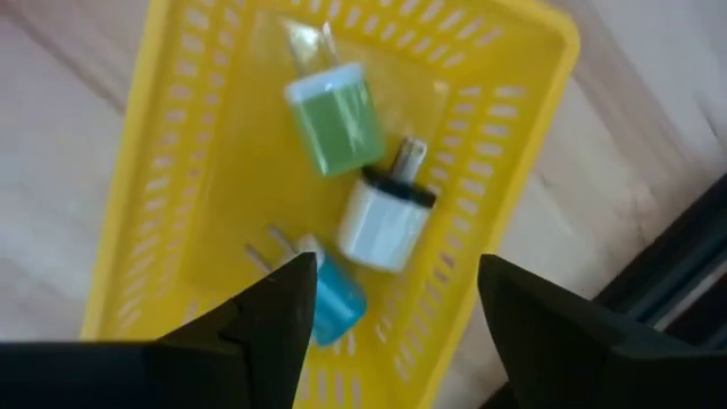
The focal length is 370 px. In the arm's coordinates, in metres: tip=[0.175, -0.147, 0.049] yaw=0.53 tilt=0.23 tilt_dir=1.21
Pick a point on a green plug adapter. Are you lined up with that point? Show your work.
Green plug adapter: at (332, 117)
Where the gripper would land: (377, 236)
Offset right in the picture ≈ -0.017 m
Offset up in the picture ≈ 0.045 m
Picture right, in the arm's axes = (cos(yaw), sin(yaw)) = (cos(0.53), sin(0.53)) = (0.863, 0.506)
Picture up, in the arm's axes = (-sin(yaw), cos(yaw)) = (-0.506, 0.863)
Move = offset right × picture right + offset up × picture up = -0.017 × (0.863, 0.506) + 0.045 × (-0.506, 0.863) = (-0.037, 0.030) m
New position = tip + move = (0.175, -0.147) + (-0.037, 0.030) = (0.138, -0.117) m
Distance to move = √((-0.037)² + 0.030²) = 0.048 m
Lined up (within 0.02 m)? 0.048 ≥ 0.02, so no
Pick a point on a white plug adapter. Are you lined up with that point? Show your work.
White plug adapter: at (383, 222)
Where the gripper would land: (377, 236)
Offset right in the picture ≈ 0.002 m
Offset up in the picture ≈ 0.006 m
Picture right, in the arm's axes = (cos(yaw), sin(yaw)) = (cos(0.53), sin(0.53)) = (0.863, 0.506)
Picture up, in the arm's axes = (-sin(yaw), cos(yaw)) = (-0.506, 0.863)
Move = offset right × picture right + offset up × picture up = 0.002 × (0.863, 0.506) + 0.006 × (-0.506, 0.863) = (-0.001, 0.006) m
New position = tip + move = (0.175, -0.147) + (-0.001, 0.006) = (0.174, -0.141) m
Distance to move = √((-0.001)² + 0.006²) = 0.006 m
Lined up (within 0.02 m)? 0.006 < 0.02, so yes
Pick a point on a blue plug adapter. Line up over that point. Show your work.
Blue plug adapter: at (332, 303)
Where the gripper would land: (377, 236)
Offset right in the picture ≈ -0.017 m
Offset up in the picture ≈ -0.027 m
Picture right, in the arm's axes = (cos(yaw), sin(yaw)) = (cos(0.53), sin(0.53)) = (0.863, 0.506)
Picture up, in the arm's axes = (-sin(yaw), cos(yaw)) = (-0.506, 0.863)
Move = offset right × picture right + offset up × picture up = -0.017 × (0.863, 0.506) + (-0.027) × (-0.506, 0.863) = (-0.001, -0.032) m
New position = tip + move = (0.175, -0.147) + (-0.001, -0.032) = (0.174, -0.179) m
Distance to move = √((-0.001)² + (-0.032)²) = 0.032 m
Lined up to begin with (within 0.02 m)? 0.032 ≥ 0.02, so no
